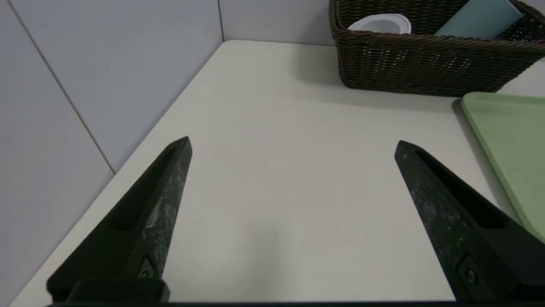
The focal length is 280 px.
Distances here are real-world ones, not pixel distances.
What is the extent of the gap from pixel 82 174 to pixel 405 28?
47.8cm

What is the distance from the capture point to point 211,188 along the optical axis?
300 mm

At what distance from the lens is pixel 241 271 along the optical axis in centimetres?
23.4

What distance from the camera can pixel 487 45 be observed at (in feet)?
1.083

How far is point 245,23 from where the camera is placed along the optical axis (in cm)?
57.0

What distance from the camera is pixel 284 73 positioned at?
0.486 m

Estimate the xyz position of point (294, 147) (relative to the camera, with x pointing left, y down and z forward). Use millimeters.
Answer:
(-27, -10, 346)

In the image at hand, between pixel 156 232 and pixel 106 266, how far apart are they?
0.063 feet

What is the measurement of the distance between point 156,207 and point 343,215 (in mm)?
222

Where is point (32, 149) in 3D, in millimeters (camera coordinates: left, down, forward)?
(195, -5, 221)

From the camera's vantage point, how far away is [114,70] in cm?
30.1

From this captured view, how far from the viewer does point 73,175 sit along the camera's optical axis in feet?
0.863

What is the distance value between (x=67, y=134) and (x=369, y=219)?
296 millimetres

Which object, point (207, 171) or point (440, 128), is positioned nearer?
point (207, 171)

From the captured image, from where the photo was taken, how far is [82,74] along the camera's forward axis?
260mm

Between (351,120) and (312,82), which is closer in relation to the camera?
(351,120)

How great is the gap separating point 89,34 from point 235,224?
23.1cm

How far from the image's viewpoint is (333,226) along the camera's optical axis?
26.4 cm

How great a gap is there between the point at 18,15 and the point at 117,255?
235mm

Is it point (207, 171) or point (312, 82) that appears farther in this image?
point (312, 82)

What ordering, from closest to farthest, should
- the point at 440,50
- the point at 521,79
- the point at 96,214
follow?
the point at 96,214 → the point at 440,50 → the point at 521,79

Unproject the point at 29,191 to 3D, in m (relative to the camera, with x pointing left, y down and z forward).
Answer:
(0.199, 0.030, 0.222)

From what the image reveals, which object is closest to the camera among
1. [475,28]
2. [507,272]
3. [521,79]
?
[507,272]
